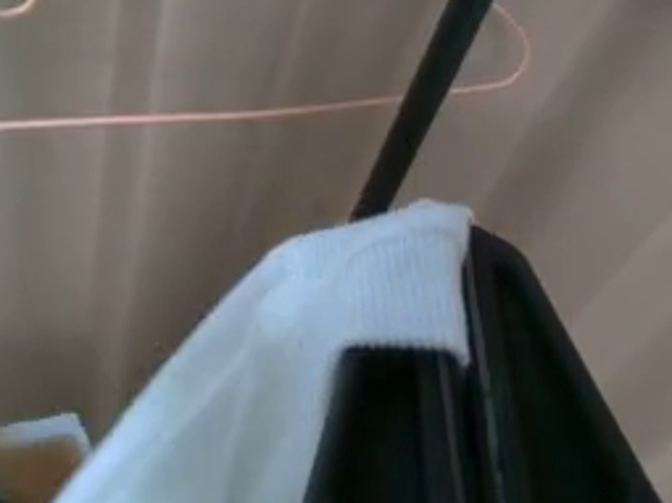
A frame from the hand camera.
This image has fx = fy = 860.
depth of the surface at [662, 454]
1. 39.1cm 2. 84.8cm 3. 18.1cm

2

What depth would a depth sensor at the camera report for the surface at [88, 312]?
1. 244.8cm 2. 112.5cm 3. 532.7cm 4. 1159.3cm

2

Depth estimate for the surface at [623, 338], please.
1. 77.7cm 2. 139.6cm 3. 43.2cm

1

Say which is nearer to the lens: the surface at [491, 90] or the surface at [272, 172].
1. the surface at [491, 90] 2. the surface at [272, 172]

1

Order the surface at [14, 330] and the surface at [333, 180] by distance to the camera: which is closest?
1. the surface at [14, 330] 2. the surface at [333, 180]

2

